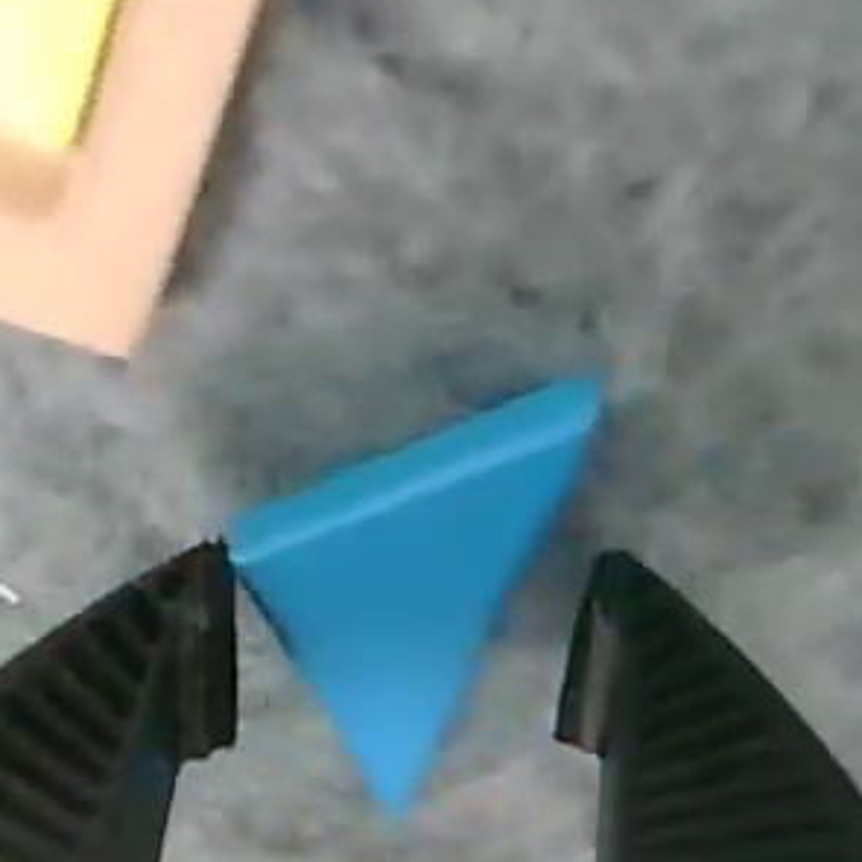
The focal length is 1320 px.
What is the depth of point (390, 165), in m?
0.11
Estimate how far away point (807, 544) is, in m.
0.12
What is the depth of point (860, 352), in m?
0.11
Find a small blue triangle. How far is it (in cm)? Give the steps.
Position in the image: (413, 553)
Endpoints: (296, 494), (505, 600)
Span in pixels = sqrt((505 - 296)^2 + (600 - 494)^2) = 234 px
Actual span: about 2.1 cm
Distance from the camera = focal length * actual span / span in pixels = 1320 * 2.1 / 234 = 11.8 cm
